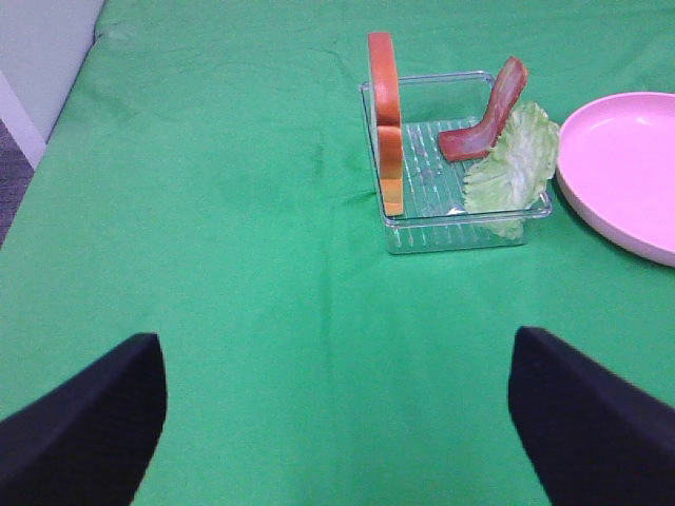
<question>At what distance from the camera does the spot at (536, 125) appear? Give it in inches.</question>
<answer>17.0 in</answer>
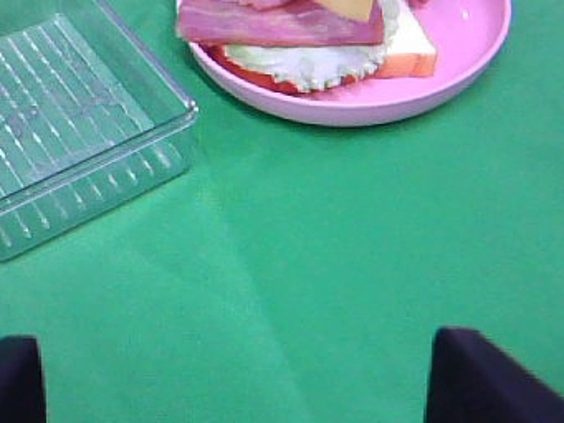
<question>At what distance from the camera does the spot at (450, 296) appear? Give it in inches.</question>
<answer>16.6 in</answer>
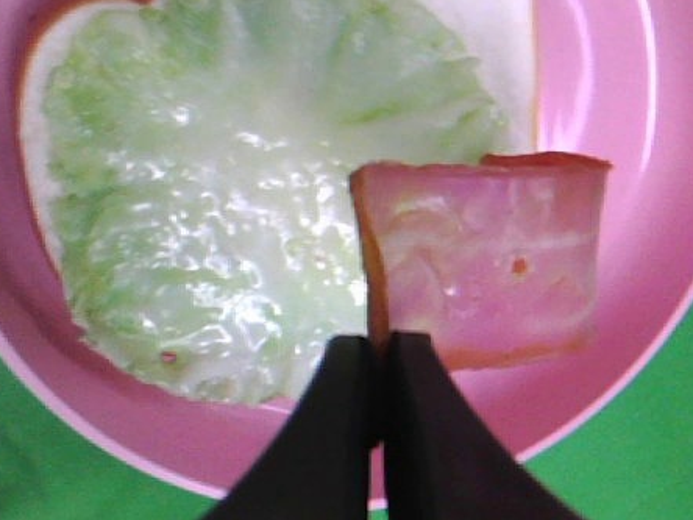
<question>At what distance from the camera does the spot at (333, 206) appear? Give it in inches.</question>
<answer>7.6 in</answer>
